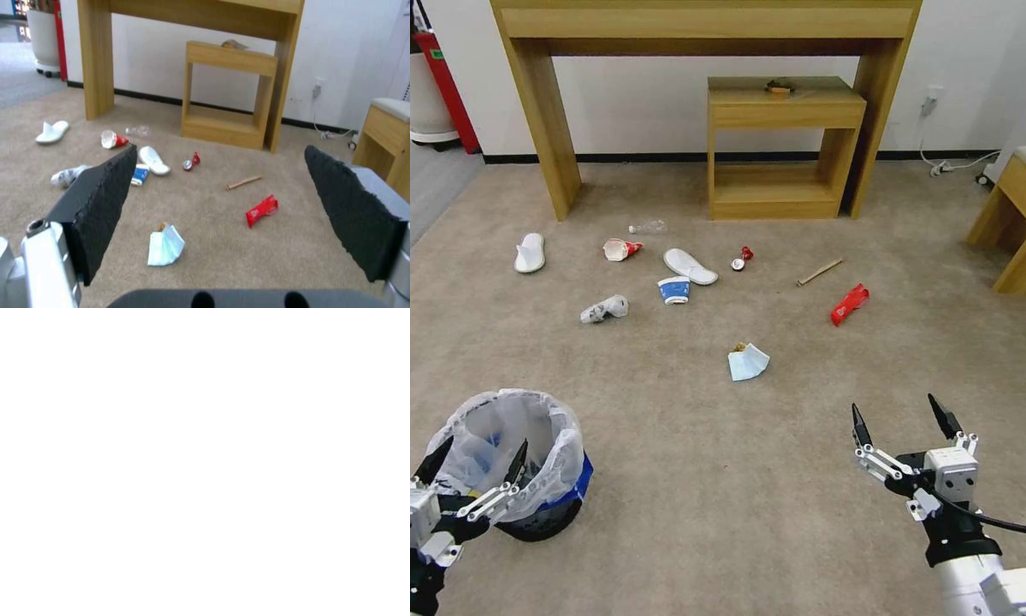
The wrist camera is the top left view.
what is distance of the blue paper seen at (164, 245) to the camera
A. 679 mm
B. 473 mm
A. 679 mm
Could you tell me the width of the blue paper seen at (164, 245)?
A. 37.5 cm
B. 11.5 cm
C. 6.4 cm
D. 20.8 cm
B. 11.5 cm
